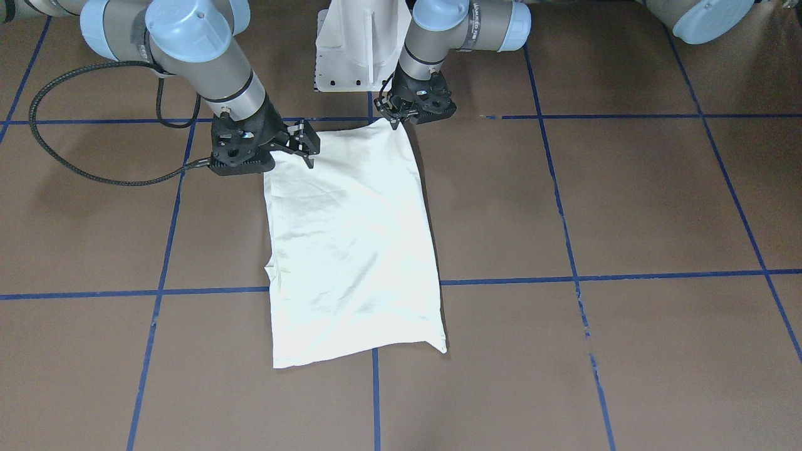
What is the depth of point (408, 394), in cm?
75.2
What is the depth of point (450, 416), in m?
0.742
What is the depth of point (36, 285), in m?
0.805
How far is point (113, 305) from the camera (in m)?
0.794
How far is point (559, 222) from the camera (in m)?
0.908
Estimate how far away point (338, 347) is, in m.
0.778
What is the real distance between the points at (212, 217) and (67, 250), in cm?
27.4
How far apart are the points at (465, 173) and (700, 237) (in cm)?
50.9
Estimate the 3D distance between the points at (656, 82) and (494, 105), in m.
0.428
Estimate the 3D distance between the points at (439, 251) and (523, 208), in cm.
21.0
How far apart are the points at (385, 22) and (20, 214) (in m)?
0.838
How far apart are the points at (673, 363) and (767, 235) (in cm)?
38.5
